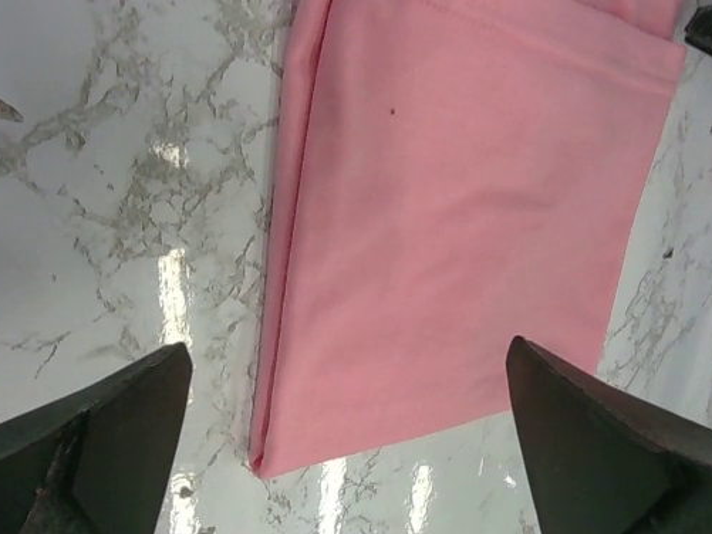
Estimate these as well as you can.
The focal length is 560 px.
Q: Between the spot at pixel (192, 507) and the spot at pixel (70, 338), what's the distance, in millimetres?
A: 90 millimetres
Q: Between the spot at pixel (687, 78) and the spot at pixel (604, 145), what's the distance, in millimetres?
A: 99 millimetres
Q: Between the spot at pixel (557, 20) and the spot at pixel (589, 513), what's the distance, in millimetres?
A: 205 millimetres
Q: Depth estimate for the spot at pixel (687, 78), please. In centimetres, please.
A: 32.6 centimetres
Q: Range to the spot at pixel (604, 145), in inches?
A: 10.9 inches
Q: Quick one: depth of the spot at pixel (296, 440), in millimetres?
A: 219 millimetres
